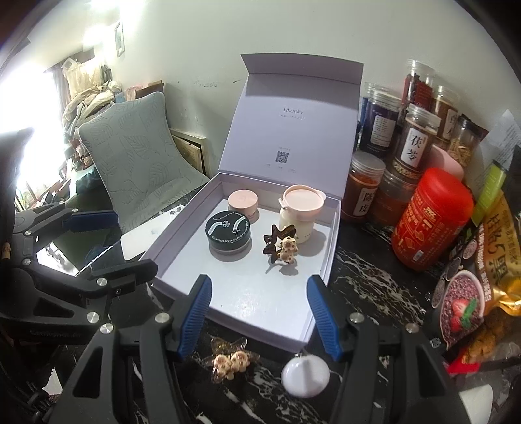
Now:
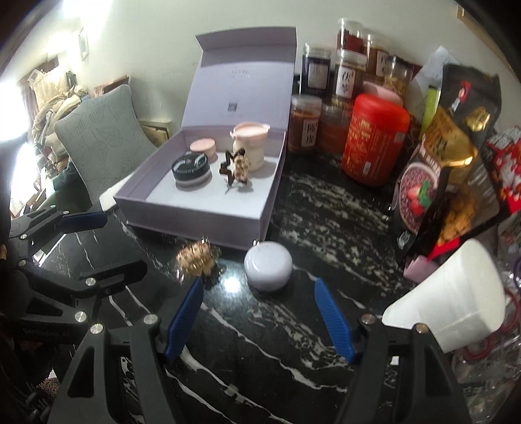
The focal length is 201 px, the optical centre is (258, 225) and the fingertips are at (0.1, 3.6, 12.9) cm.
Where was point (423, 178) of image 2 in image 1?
[472, 294]
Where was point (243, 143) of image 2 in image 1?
[292, 215]
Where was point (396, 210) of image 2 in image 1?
[436, 311]
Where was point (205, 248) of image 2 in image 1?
[244, 360]
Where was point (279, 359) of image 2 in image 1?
out of view
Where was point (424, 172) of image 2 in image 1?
[475, 286]
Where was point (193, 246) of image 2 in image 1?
[232, 355]
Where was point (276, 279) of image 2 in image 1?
[311, 395]
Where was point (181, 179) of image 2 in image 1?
[216, 246]
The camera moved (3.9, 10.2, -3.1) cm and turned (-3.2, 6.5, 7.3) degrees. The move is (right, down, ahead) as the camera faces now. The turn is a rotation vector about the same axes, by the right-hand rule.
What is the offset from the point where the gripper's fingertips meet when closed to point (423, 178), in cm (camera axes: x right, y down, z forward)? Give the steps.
Match in image 1: (472, 294)
Lens distortion: too large to triangulate
Estimated depth: about 18.4 cm
Right of the camera: about 20.7 cm
Down from the camera: about -6.0 cm
Offset = (right, down, depth) - fingertips = (20.7, -6.0, 18.4) - (0.1, 3.6, 12.9) = (20.6, -9.6, 5.5) cm
Would closing now pinch that exact spot? no
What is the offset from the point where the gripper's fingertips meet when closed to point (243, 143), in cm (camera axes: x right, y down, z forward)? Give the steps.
Match in image 1: (292, 215)
Lens distortion: too large to triangulate
Estimated depth: about 30.4 cm
Right of the camera: about -2.6 cm
Down from the camera: about -13.3 cm
Offset = (right, down, depth) - fingertips = (-2.6, -13.3, 30.4) - (0.1, 3.6, 12.9) = (-2.7, -16.9, 17.5) cm
Would closing now pinch that exact spot? no
